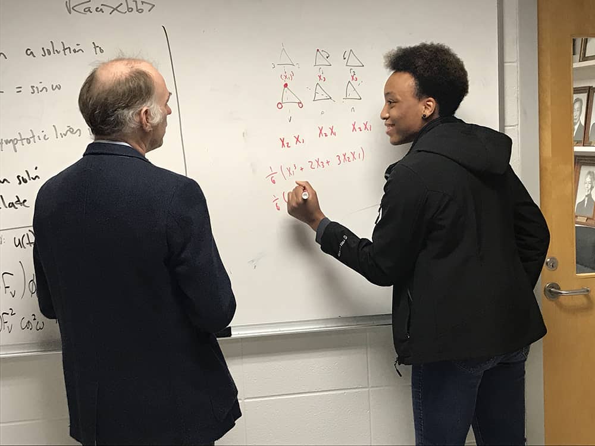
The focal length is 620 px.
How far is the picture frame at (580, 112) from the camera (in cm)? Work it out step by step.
Endpoints: (582, 86), (582, 145)
Physical size ≈ 19.7 cm
Apparent size = 145 - 86 = 59 px
Depth = focal length · physical size / apparent size = 620 · 19.7 / 59 = 207.0 cm
